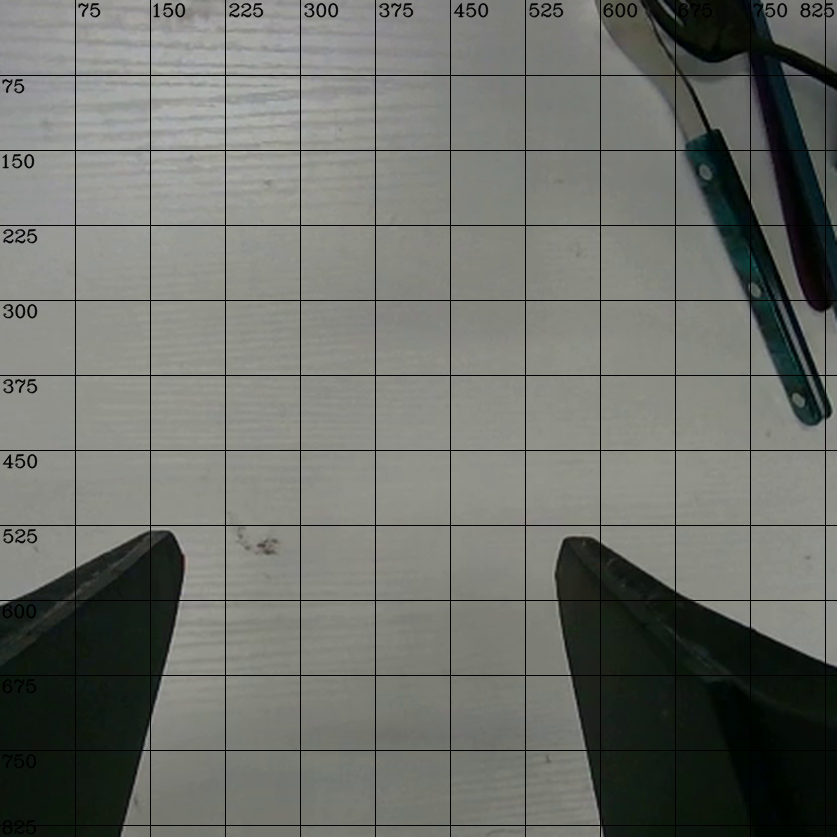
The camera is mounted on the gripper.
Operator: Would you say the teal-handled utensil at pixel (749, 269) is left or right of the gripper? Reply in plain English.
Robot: For alignment with the teal-handled utensil at pixel (749, 269), the direction of travel is right.
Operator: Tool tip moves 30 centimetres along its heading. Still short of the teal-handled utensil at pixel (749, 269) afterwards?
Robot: no
